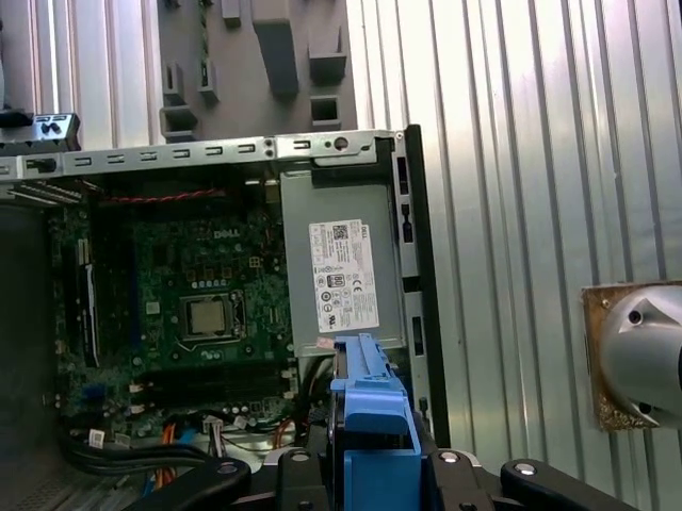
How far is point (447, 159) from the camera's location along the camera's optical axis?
47.0 cm

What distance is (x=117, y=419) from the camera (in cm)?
41.8

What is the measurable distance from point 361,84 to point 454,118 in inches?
4.36

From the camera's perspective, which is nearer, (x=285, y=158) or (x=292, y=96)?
(x=285, y=158)

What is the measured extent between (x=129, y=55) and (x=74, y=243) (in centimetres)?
21.3

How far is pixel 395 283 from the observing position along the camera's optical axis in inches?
11.78

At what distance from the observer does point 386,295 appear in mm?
299

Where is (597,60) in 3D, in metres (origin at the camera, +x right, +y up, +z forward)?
(0.296, 0.232, 0.482)

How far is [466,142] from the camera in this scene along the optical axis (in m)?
0.471

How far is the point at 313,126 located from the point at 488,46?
23.2 cm

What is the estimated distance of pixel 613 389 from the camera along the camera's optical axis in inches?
17.52

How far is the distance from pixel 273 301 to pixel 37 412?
0.243 metres

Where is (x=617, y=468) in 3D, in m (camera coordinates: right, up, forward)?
(0.305, -0.230, 0.461)

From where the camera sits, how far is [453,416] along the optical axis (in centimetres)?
45.8

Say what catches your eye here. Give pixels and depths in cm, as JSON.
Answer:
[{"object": "blue rail", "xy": [368, 410], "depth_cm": 11.5}]

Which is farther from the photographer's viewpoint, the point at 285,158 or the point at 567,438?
the point at 567,438

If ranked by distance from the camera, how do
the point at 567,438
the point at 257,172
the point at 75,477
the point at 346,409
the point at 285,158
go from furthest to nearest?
1. the point at 567,438
2. the point at 75,477
3. the point at 257,172
4. the point at 285,158
5. the point at 346,409

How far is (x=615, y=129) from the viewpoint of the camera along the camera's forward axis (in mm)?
479
